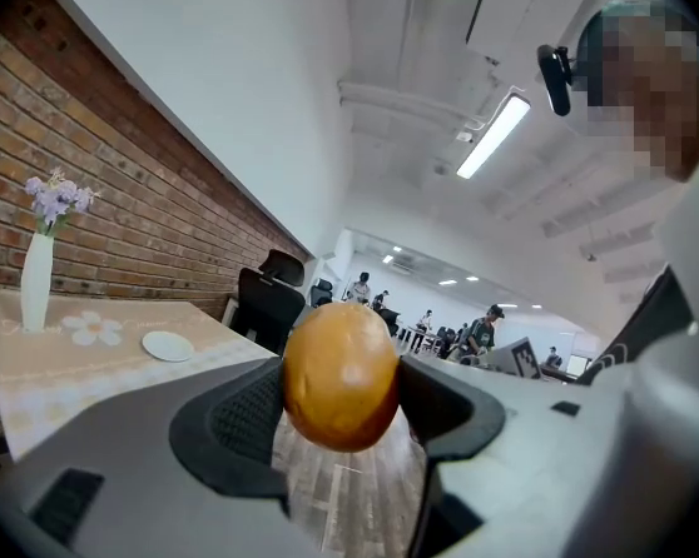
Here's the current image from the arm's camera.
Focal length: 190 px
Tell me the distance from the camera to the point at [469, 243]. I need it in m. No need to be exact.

Roughly 3.1 m.

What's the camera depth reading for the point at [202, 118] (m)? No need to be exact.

That's 0.5 m.

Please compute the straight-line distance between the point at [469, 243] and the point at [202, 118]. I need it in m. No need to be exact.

approx 3.8 m

